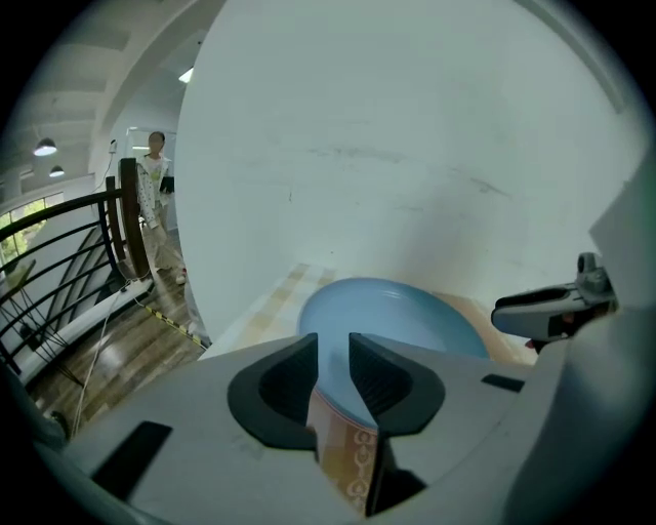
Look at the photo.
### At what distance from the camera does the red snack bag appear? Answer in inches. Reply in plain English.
There isn't a red snack bag in this view.

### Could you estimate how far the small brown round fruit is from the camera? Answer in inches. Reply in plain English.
No small brown round fruit in view, so I can't say.

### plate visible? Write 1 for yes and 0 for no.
1

